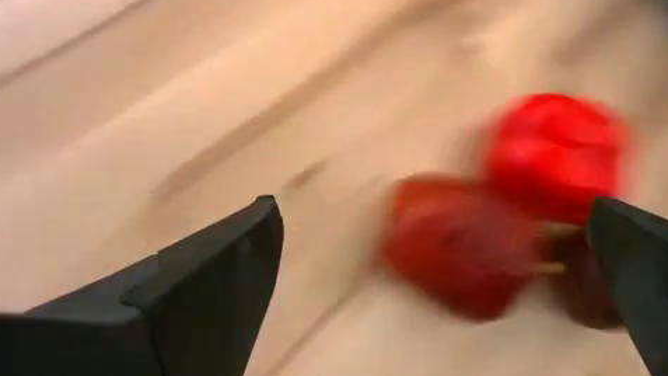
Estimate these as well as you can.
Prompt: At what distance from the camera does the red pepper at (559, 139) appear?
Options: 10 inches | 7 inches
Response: 10 inches

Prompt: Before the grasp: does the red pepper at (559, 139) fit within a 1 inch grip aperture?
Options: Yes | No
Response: No

